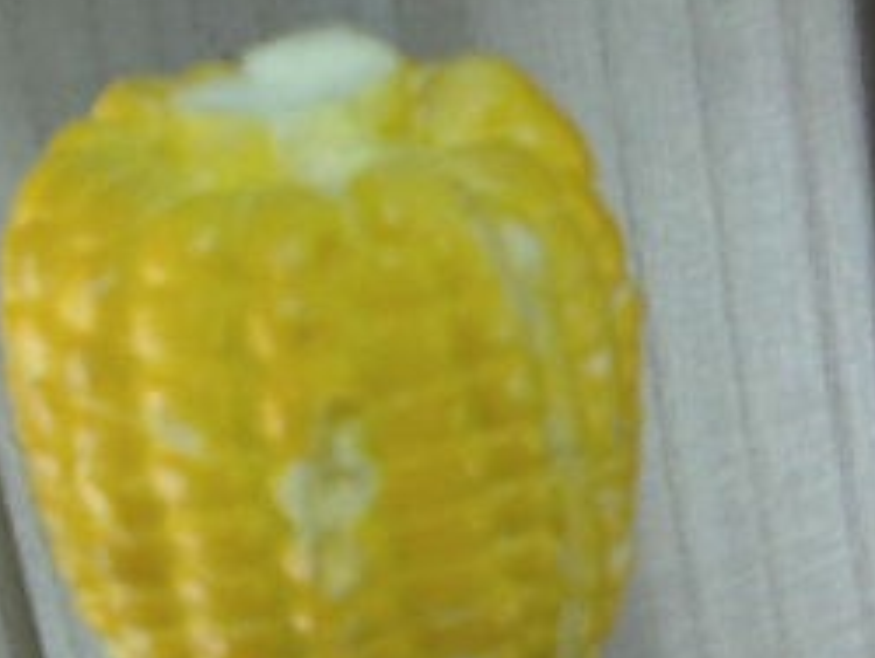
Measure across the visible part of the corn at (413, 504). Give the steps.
Real span ≈ 4.6 cm
Edges: (40, 504), (628, 504)
Span in pixels = 628 - 40 = 588 px
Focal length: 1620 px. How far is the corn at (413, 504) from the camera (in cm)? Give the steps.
Depth = focal length * real span / span in pixels = 1620 * 4.6 / 588 = 12.7 cm
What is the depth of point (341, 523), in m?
0.118
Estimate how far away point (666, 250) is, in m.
0.246
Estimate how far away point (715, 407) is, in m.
0.252
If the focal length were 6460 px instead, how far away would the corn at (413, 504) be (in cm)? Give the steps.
Depth = focal length * real span / span in pixels = 6460 * 4.6 / 588 = 50.5 cm
